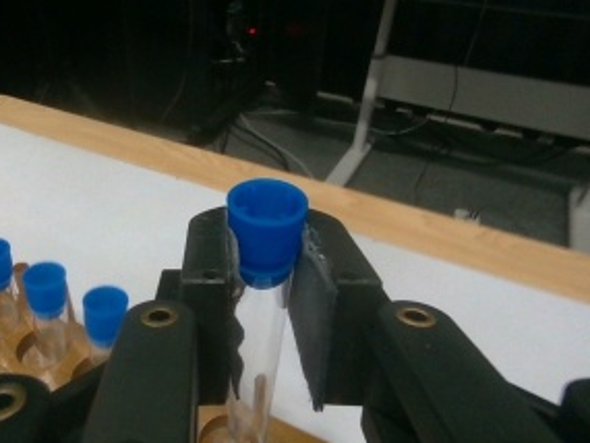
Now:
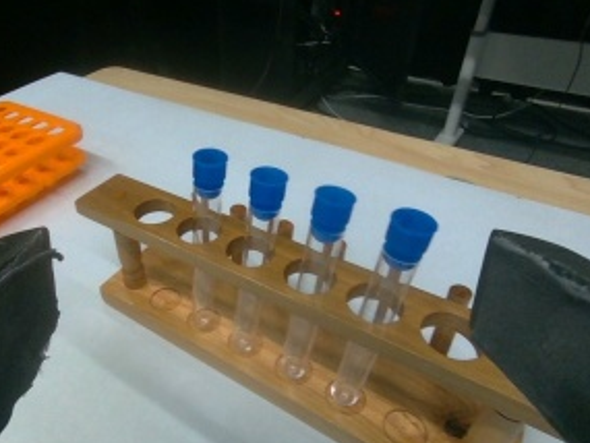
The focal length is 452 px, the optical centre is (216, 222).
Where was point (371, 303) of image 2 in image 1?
hidden
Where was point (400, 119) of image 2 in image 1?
[313, 134]
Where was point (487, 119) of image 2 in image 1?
[392, 134]
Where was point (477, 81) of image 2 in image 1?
[380, 100]
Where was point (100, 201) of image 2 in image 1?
out of view
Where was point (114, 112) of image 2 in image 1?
out of view
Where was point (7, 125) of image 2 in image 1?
out of view
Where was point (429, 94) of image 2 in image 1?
[340, 110]
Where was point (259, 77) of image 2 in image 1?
[174, 95]
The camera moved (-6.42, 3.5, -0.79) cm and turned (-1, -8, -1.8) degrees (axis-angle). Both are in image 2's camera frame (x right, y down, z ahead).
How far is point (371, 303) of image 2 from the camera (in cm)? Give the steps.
Match in image 1: hidden, so can't triangulate
Estimated depth ≈ 17.9 cm
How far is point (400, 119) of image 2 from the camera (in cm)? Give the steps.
Match in image 1: (313, 134)
Lens distortion: small
Without the rotation = (313, 134) rotated by (1, 8, 1.8) degrees = (385, 126)
Disparity in x = 385 − 400 = -15 px
Pixels from centre = 385 − 216 = 169 px
Depth = (focal length × move right − pixels from centre × move ahead) ÷ disparity = (452 × (-6.42) − 169 × (-0.79)) ÷ (-15) = (-2901.84 − (-133.51)) ÷ (-15) = -2768.33 ÷ (-15) = 184.6 cm
